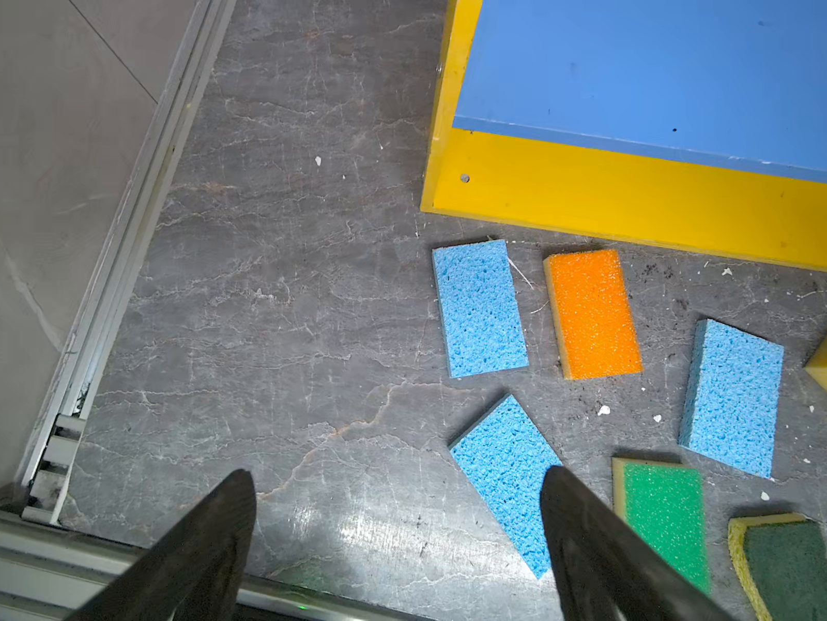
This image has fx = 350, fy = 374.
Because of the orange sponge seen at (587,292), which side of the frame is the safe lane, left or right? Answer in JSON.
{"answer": "left"}
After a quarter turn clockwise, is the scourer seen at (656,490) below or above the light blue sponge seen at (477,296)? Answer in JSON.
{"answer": "below"}
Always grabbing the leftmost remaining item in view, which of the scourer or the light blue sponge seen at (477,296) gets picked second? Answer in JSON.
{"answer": "the scourer"}
